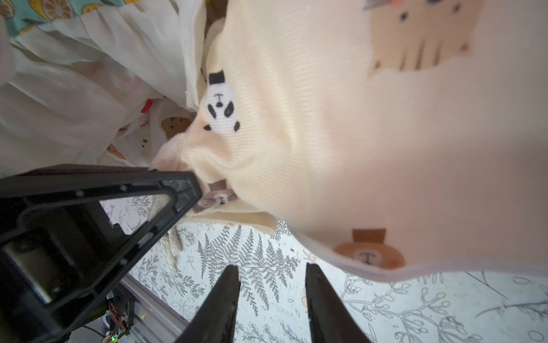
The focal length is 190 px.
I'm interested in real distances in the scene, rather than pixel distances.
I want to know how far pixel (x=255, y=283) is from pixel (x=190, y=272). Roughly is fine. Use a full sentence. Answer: Pixel (x=255, y=283) and pixel (x=190, y=272) sit about 119 millimetres from each other.
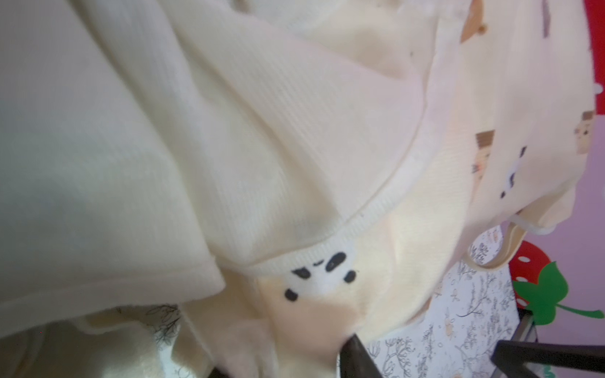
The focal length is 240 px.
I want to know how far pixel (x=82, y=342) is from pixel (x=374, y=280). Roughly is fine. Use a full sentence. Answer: Pixel (x=82, y=342) and pixel (x=374, y=280) sit about 123 millimetres from each other.
